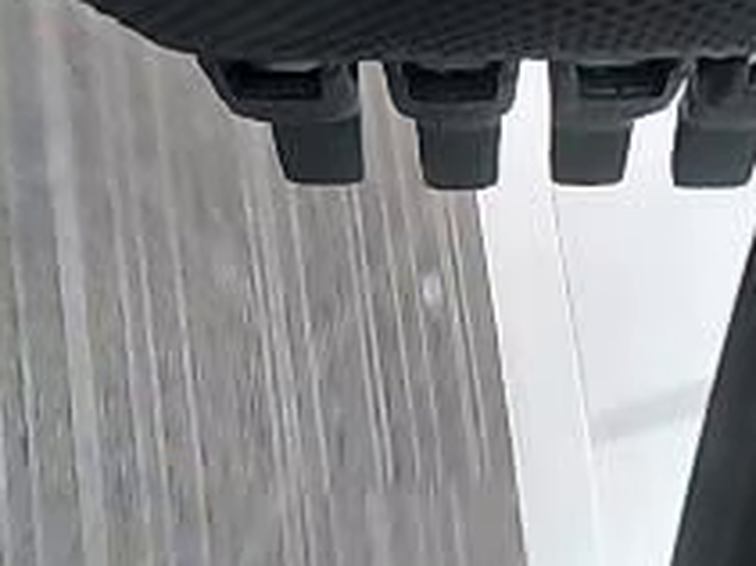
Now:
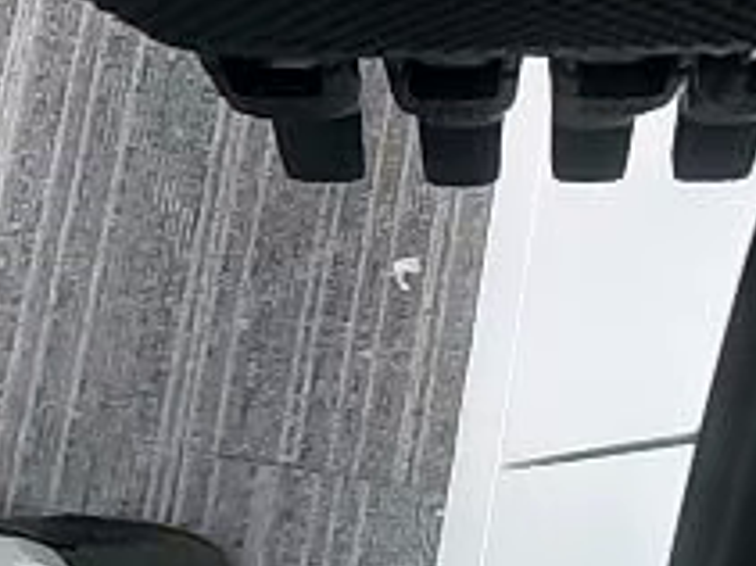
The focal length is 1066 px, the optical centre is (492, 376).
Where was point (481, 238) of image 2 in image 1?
[489, 243]
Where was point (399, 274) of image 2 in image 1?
[428, 297]
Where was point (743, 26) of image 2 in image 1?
on the gripper
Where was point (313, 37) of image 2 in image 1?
on the gripper
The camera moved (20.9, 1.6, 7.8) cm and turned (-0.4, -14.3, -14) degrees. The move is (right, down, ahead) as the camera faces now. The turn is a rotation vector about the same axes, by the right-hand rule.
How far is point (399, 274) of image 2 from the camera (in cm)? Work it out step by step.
In image 1: (428, 297)
Lens distortion: small
With the camera's turn undone = (428, 297) rotated by (0.4, 14.3, 14) degrees = (717, 308)
Parallax in x = 717 − 399 = 318 px
Pixels from centre = 717 − 492 = 225 px
Depth = (focal length × move right − pixels from centre × move ahead) ÷ parallax = (1066 × 20.9 − 225 × 7.8) ÷ 318 = (22279.4 − 1755) ÷ 318 = 20524.4 ÷ 318 = 64.5 cm
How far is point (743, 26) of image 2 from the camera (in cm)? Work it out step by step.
In image 1: it moves with the camera, so can't triangulate
Estimated depth ≈ 6.9 cm
